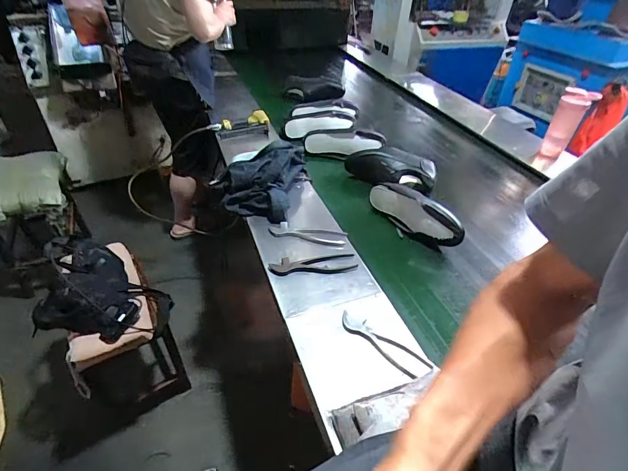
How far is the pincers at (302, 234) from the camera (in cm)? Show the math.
Endpoints: (268, 228), (345, 241)
Actual size: about 19.6 cm
Apparent size = sqrt((345 - 268)^2 + (241 - 228)^2) = 78 px
Focal length: about 370 px
Distance from the camera = focal length * actual size / apparent size = 370 * 19.6 / 78 = 93.0 cm
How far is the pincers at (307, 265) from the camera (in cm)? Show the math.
Endpoints: (268, 268), (357, 262)
Actual size: about 20.3 cm
Apparent size = sqrt((357 - 268)^2 + (268 - 262)^2) = 89 px
Distance from the camera = focal length * actual size / apparent size = 370 * 20.3 / 89 = 84.4 cm
